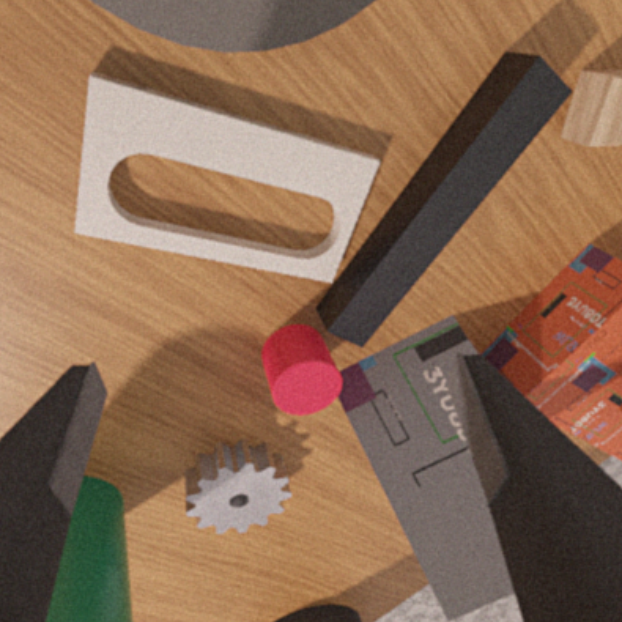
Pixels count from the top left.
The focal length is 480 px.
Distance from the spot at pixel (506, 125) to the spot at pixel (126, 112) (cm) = 12.7 cm
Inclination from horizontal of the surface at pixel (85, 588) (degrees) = 83°
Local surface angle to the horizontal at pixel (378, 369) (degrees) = 58°
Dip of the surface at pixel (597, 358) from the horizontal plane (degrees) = 0°
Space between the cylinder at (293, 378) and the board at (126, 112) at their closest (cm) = 2.6 cm
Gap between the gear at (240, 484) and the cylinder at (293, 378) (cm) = 4.3 cm
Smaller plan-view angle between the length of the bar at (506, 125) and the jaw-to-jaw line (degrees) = 55°
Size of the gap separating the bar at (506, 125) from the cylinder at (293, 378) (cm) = 0.9 cm
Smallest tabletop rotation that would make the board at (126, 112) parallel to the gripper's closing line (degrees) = 18°
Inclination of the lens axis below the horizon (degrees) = 55°
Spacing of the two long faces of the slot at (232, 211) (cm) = 2.5 cm
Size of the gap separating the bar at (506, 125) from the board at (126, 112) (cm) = 0.5 cm
